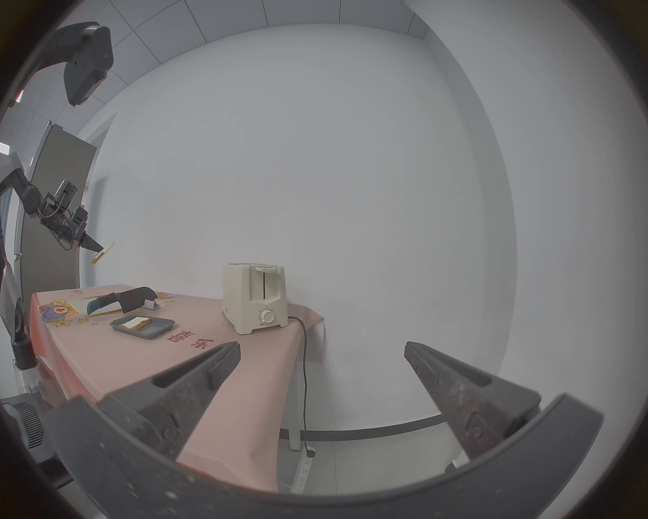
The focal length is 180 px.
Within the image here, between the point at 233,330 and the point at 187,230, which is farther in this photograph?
the point at 187,230

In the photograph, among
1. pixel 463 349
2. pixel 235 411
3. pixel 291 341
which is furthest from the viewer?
pixel 463 349

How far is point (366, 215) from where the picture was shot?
707 mm

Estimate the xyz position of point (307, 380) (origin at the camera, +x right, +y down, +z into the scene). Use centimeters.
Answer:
(-6.3, 53.2, 68.8)

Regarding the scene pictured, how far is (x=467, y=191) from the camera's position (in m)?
0.719

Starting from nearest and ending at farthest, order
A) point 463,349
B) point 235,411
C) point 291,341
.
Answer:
point 235,411
point 291,341
point 463,349

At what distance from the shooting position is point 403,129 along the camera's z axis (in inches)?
28.59

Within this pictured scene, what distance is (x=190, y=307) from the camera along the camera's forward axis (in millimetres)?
532

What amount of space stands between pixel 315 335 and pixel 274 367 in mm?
456

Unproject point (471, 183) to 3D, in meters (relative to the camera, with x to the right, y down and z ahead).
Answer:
(0.788, -0.402, 0.721)

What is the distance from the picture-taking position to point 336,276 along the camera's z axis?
0.700 metres

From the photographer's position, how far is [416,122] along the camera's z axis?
28.81 inches

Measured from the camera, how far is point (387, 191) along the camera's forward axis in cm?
71.1

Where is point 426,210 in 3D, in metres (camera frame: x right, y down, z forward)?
(0.470, -0.220, 0.711)

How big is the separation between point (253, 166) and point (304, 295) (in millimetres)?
609

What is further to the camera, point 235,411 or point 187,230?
point 187,230

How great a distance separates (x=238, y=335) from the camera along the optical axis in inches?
14.45

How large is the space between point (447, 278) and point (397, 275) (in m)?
0.261

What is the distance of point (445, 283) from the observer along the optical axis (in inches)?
27.65

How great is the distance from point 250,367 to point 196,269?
649mm

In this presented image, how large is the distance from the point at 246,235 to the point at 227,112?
2.386 ft

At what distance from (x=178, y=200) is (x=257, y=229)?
0.483 metres

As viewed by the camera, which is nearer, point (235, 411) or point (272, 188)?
point (235, 411)
